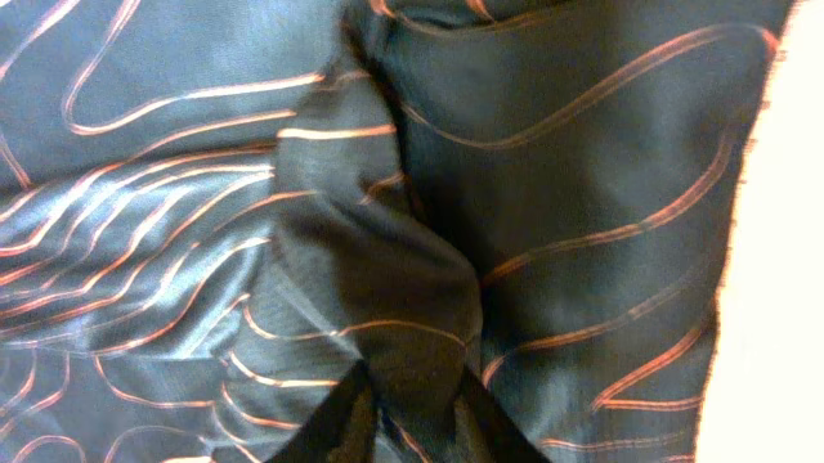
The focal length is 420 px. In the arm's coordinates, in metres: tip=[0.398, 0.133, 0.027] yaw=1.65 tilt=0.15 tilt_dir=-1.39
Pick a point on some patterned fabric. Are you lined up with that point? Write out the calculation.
Patterned fabric: at (404, 185)
Where the gripper would land: (407, 382)
Gap right in the image ≈ -0.004 m
Gap up in the image ≈ 0.040 m
Image right, in the arm's axes = (cos(yaw), sin(yaw)) = (cos(1.65), sin(1.65)) = (-0.079, 0.997)
Image up, in the arm's axes = (-sin(yaw), cos(yaw)) = (-0.997, -0.079)
Move = gap right * image right + gap up * image up = -0.004 * (-0.079, 0.997) + 0.040 * (-0.997, -0.079) = (-0.040, -0.007) m
Goal = tip + move = (0.398, 0.133) + (-0.040, -0.007) = (0.358, 0.126) m
Distance to move = sqrt((-0.040)^2 + (-0.007)^2) = 0.041 m
Lined up (within 0.02 m)? 0.041 >= 0.02, so no
